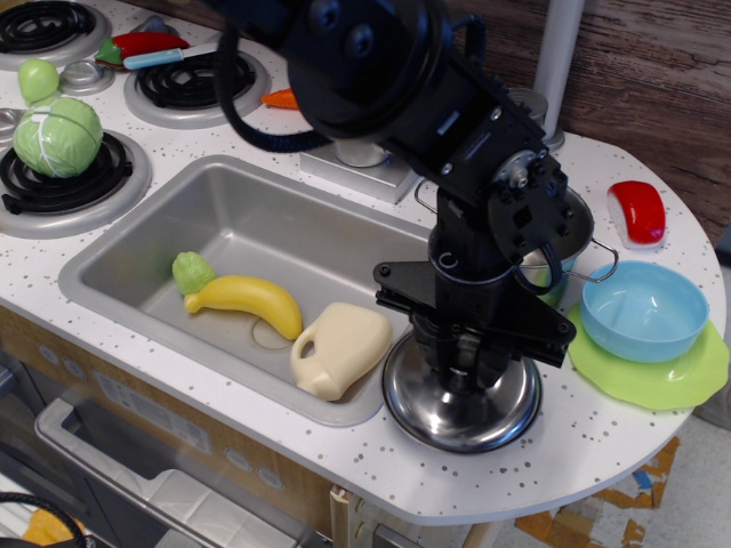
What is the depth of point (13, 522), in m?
0.266
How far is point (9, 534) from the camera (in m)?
0.262
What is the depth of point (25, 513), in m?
0.268
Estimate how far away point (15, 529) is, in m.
0.264
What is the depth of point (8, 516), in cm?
26.7
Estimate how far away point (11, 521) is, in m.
0.266
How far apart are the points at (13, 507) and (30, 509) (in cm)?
0.7
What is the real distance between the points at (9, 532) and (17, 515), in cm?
0.7
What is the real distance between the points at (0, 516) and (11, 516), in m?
0.004
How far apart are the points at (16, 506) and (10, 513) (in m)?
0.003
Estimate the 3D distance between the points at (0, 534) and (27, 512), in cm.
1.2
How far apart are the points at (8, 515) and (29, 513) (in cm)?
0.8
